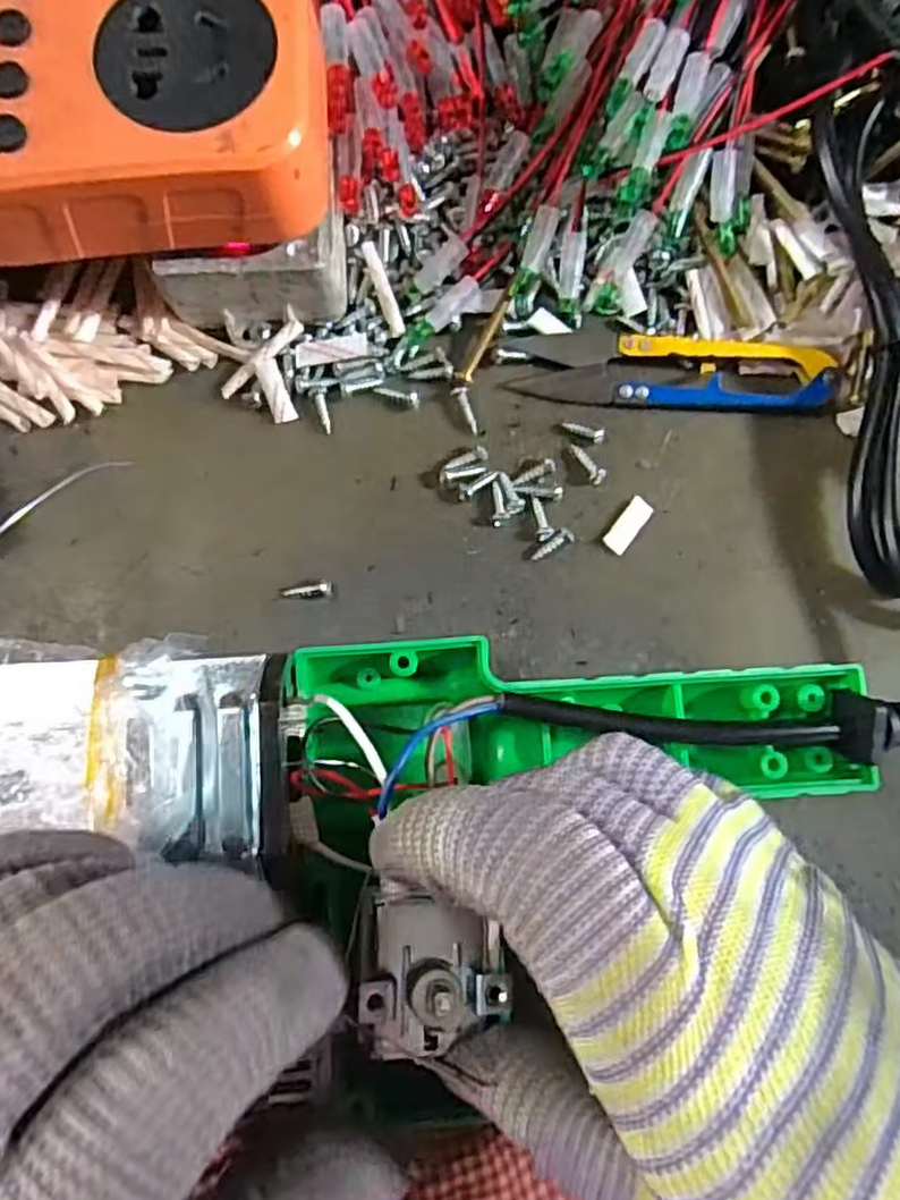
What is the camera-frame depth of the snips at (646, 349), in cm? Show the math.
Edge pixels: (507, 353), (838, 371)
Actual span parallel to the image plane ≈ 10.3 cm
Span in pixels = √((838 - 507)² + (371 - 353)²) = 331 px
Focal length ≈ 750 px
Distance from the camera = focal length · actual span / span in pixels = 750 · 10.3 / 331 = 23.3 cm
